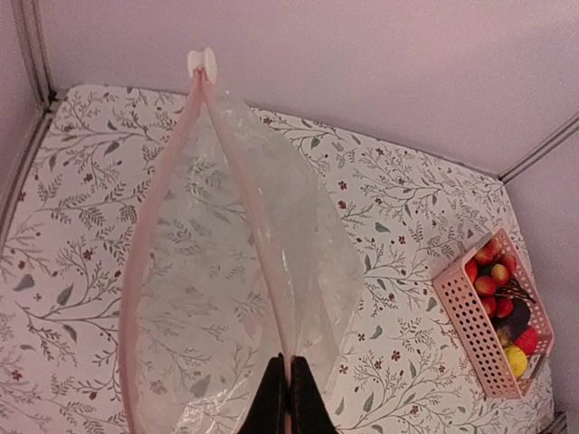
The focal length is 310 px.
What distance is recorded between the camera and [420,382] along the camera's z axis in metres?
0.400

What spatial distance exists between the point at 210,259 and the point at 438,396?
41.7cm

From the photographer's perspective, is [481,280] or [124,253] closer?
[124,253]

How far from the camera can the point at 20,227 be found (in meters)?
0.304

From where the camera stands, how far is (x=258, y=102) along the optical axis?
1.757 ft

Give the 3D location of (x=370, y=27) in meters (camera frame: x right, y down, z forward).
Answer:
(0.130, -0.287, 0.407)

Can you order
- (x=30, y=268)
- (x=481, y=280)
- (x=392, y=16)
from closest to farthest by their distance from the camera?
(x=30, y=268) → (x=392, y=16) → (x=481, y=280)

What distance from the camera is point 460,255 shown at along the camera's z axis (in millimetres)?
554

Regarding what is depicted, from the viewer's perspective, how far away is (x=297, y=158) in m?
0.512

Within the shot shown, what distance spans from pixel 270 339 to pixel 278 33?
1.385ft

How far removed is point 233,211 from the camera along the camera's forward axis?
407 mm

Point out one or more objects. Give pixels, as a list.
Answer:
- white slider (201, 62)
- zipper (246, 203)

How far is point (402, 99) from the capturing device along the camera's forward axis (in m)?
0.546

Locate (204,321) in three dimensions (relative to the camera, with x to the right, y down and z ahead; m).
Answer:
(-0.096, 0.126, 0.334)

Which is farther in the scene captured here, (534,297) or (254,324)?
(534,297)

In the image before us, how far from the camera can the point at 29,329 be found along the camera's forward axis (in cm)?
25.9

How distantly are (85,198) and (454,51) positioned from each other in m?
0.631

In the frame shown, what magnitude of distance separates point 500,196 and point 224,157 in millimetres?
753
